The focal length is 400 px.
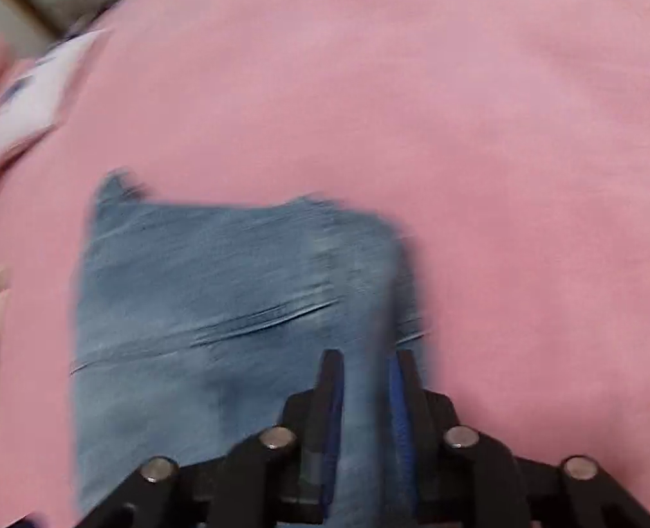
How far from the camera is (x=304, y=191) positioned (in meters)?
0.267

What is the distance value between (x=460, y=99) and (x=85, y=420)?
1.150 feet

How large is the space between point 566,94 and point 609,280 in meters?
0.123

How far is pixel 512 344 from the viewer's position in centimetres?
17.0

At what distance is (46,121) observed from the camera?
0.733 metres

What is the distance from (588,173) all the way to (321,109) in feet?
0.657

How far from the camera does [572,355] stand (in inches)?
6.02

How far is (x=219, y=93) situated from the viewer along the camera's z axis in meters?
0.379

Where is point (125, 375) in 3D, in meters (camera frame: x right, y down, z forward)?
(-0.142, 0.078, 0.245)

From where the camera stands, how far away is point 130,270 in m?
0.285

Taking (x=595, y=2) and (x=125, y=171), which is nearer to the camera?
(x=595, y=2)

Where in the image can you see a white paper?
(33, 105)

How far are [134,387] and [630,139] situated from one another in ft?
1.149

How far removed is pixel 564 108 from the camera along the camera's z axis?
194mm

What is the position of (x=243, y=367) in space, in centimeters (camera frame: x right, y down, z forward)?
(-4.8, 6.0, 22.0)

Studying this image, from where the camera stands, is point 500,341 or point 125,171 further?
point 125,171

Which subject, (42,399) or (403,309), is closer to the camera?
(403,309)

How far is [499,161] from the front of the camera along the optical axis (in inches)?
8.02
